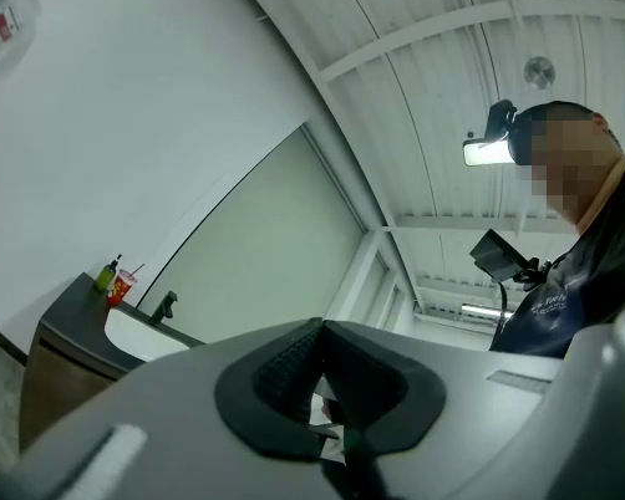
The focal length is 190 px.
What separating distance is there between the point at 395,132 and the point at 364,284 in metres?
1.943

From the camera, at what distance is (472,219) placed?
166.7 cm

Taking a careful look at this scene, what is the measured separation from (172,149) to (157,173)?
0.473 ft

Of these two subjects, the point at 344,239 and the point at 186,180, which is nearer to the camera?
the point at 186,180

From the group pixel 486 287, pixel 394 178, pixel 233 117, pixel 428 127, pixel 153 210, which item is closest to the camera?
pixel 153 210

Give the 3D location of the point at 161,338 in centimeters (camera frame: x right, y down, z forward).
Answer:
(-66.7, 40.8, 68.5)

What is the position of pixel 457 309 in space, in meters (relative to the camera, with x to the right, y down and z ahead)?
(3.129, 1.363, 3.453)

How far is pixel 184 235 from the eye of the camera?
2.867 feet

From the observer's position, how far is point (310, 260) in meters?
1.740

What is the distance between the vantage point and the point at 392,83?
1051 millimetres

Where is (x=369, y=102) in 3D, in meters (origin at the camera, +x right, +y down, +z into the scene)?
(0.475, -1.240, 1.276)

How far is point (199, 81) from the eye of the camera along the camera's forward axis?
2.432ft

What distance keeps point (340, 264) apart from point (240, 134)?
1.585m

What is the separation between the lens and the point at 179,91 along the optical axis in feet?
2.261

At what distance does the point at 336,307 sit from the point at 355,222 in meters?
1.020

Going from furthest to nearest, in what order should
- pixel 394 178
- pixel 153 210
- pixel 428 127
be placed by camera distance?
pixel 394 178 → pixel 428 127 → pixel 153 210

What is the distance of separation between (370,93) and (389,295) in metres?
2.643

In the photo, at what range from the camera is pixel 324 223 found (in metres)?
1.820

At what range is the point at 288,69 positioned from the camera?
111.1 centimetres

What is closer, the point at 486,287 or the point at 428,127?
the point at 428,127

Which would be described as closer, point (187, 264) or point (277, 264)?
point (187, 264)

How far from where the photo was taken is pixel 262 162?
1.264 metres

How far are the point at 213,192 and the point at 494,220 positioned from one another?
2517 mm
